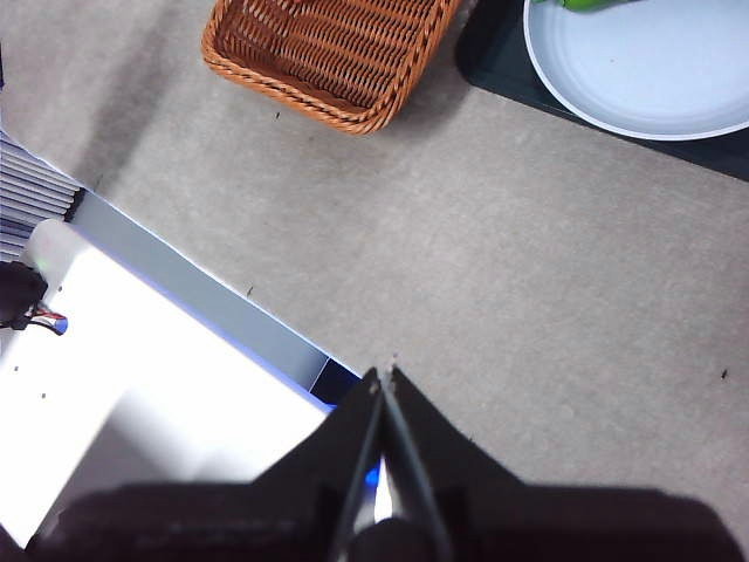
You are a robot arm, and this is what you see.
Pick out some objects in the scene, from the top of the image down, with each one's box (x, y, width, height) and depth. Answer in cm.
- brown wicker basket: [201, 0, 259, 133], 43.8 cm
- white plate: [524, 0, 225, 140], 36.0 cm
- black tray: [456, 0, 293, 180], 40.2 cm

